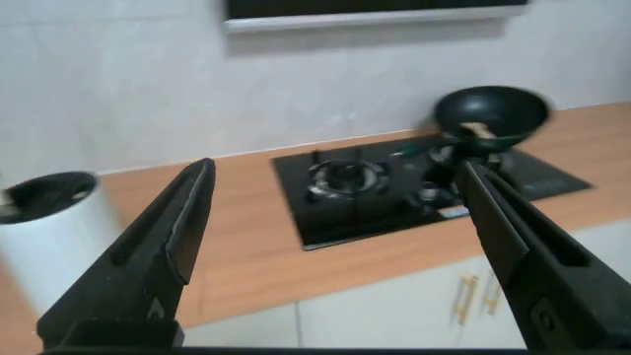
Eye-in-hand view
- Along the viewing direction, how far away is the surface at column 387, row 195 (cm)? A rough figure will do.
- 78 centimeters from the camera.
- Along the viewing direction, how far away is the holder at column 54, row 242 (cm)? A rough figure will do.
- 43 centimeters from the camera.
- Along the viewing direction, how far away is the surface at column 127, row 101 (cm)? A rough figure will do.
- 88 centimeters from the camera.
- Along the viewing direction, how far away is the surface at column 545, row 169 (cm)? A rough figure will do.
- 84 centimeters from the camera.
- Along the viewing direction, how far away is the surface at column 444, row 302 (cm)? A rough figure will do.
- 69 centimeters from the camera.
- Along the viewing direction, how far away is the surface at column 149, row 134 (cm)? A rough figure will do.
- 94 centimeters from the camera.
